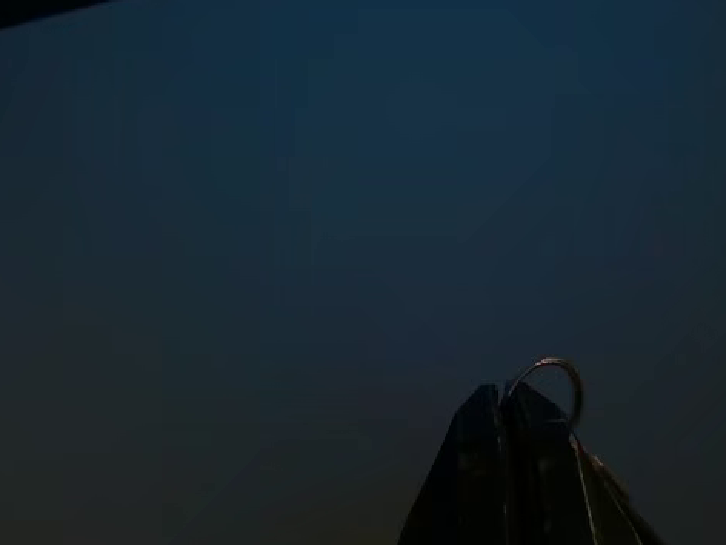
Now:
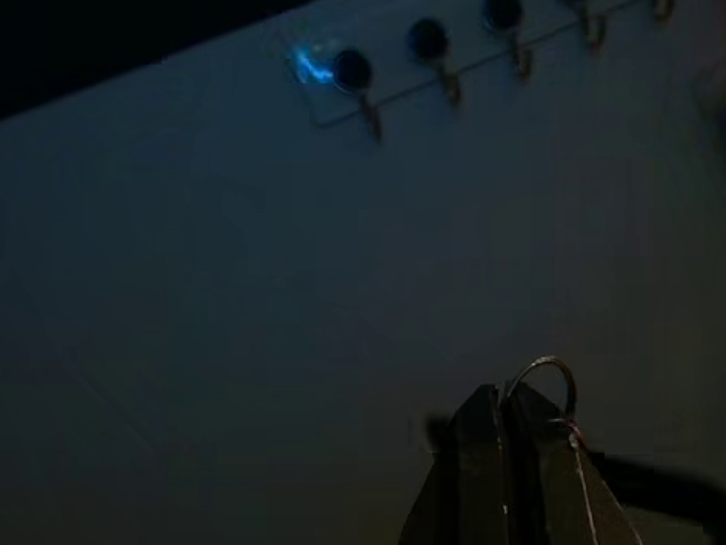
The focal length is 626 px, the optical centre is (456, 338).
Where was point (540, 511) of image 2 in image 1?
on the gripper
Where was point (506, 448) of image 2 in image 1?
on the gripper
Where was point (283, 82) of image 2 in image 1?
out of view
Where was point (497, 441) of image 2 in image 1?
on the gripper
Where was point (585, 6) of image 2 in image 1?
out of view
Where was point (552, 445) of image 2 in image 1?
on the gripper
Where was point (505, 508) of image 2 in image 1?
on the gripper
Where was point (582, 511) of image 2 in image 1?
on the gripper
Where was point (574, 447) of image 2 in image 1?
on the gripper
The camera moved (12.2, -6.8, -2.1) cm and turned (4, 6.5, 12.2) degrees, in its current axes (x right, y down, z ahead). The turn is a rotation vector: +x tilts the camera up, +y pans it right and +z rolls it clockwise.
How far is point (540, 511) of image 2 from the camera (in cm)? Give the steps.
In image 1: it moves with the camera, so can't triangulate
Depth ≈ 7.8 cm
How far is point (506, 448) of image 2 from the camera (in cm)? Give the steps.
In image 1: it moves with the camera, so can't triangulate
Depth ≈ 9.0 cm
